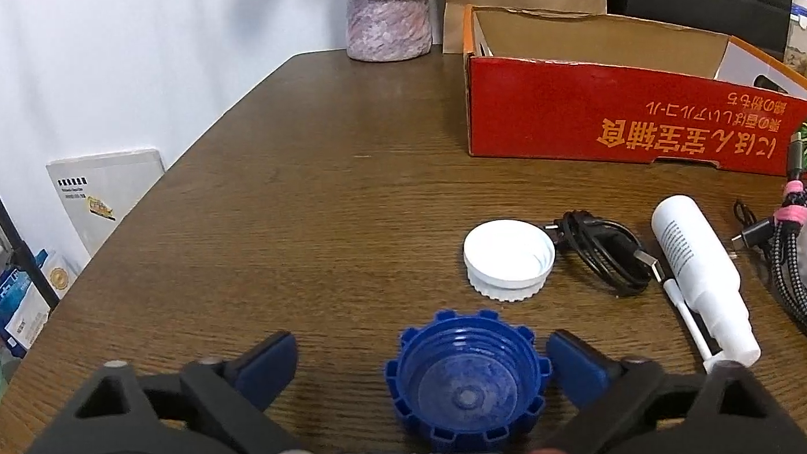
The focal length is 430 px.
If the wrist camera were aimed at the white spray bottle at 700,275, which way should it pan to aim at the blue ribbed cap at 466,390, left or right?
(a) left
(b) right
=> (a) left
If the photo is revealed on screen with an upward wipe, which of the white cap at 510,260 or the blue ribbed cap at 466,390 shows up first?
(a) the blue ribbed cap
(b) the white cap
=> (a) the blue ribbed cap
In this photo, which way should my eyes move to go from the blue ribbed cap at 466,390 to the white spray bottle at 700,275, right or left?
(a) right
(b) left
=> (a) right
